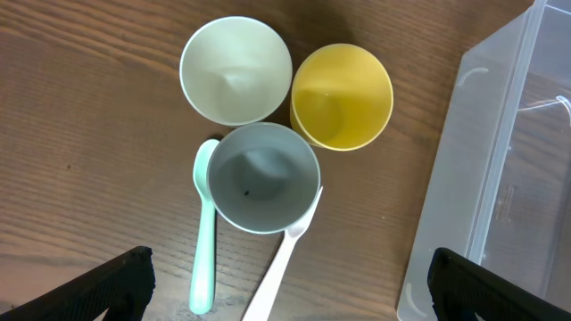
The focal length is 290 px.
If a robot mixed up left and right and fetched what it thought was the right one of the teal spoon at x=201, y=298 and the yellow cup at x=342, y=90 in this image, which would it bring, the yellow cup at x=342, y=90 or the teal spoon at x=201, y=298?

The teal spoon

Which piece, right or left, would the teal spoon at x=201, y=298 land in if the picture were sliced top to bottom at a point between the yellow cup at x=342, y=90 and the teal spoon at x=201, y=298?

Left

